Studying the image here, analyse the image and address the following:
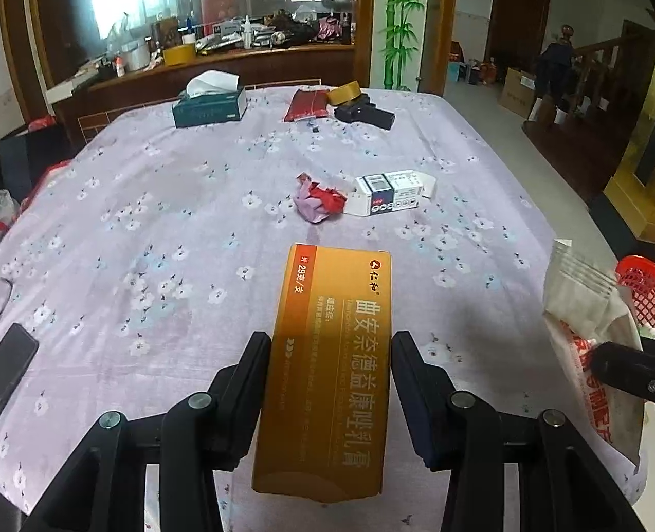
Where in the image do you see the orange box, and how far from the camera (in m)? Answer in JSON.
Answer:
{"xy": [328, 369], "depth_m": 0.108}

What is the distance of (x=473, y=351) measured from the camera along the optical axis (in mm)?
245

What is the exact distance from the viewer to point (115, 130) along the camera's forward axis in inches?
23.63

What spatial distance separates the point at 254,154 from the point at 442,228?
0.308m

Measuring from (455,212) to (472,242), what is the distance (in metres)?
0.056

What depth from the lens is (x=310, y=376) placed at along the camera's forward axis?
0.347 feet

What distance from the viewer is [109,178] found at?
44.6 centimetres

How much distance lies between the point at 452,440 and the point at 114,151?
0.716 m

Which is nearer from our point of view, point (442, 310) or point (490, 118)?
point (442, 310)

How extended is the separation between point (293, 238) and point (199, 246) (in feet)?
0.352

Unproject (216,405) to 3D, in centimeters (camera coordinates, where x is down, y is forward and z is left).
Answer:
(3.7, 7.5, 3.0)

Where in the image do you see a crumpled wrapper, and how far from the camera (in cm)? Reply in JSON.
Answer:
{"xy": [319, 201], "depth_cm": 32.5}

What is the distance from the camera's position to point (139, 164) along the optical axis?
18.52 inches

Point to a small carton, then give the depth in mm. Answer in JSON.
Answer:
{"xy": [387, 194], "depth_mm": 347}

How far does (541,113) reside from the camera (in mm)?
2336

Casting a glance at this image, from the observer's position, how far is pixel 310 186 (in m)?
0.329

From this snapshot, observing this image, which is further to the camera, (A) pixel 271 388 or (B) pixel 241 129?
(B) pixel 241 129

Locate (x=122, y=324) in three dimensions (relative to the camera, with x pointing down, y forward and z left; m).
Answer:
(0.060, 0.263, 0.205)

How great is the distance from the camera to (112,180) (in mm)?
442

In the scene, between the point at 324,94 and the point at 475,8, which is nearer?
the point at 324,94
